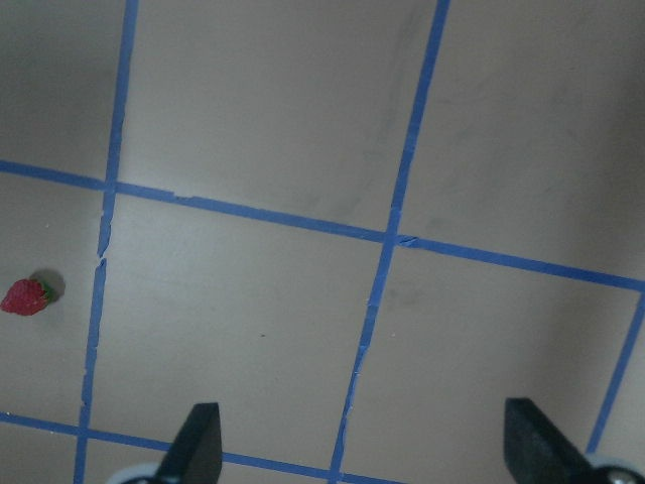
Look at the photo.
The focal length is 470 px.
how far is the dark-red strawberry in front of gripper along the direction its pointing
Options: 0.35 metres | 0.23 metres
0.23 metres
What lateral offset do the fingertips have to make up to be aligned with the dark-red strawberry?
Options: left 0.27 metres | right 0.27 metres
left 0.27 metres
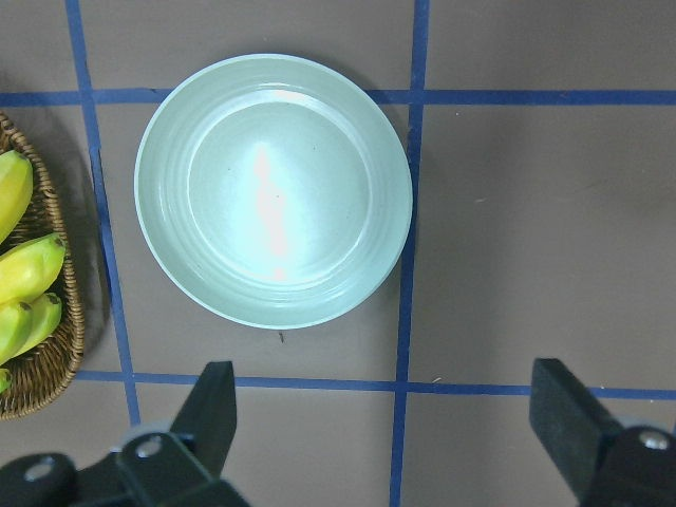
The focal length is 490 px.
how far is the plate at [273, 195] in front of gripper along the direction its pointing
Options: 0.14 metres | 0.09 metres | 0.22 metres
0.22 metres
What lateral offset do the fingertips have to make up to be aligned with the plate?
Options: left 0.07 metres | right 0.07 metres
left 0.07 metres
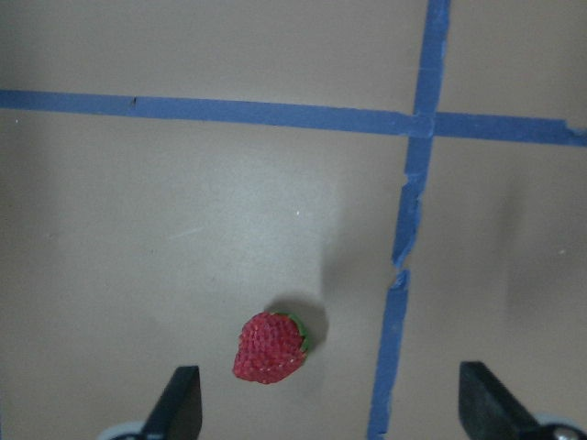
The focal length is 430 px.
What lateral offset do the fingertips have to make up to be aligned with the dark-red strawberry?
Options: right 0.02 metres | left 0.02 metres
left 0.02 metres
